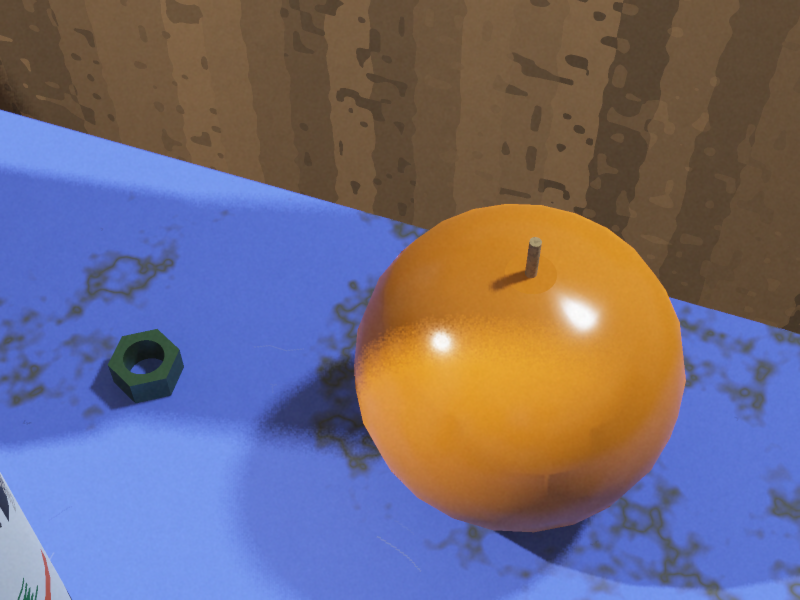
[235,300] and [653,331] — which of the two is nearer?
[653,331]

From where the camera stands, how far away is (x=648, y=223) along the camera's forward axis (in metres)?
0.767

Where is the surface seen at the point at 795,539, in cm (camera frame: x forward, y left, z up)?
(28.1, -9.5, -5.7)

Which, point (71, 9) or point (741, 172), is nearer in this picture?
point (741, 172)

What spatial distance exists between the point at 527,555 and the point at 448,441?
54 mm

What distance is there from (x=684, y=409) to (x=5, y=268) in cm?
19.0

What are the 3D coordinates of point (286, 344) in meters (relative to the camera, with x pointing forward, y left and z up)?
(0.315, 0.030, -0.012)

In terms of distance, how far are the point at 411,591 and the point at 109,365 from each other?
9.6 cm

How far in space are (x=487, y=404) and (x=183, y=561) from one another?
0.091 meters

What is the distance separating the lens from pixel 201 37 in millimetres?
781

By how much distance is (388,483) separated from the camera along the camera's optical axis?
11.41 inches

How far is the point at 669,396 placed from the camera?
0.813 feet

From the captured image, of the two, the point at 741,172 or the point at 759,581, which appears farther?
the point at 741,172

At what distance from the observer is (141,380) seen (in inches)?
11.72

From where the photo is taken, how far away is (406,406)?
0.243m

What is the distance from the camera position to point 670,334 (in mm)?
249

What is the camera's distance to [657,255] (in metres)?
0.787

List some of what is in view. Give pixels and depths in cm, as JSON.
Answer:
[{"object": "nut", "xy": [138, 352], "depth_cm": 30.8}]
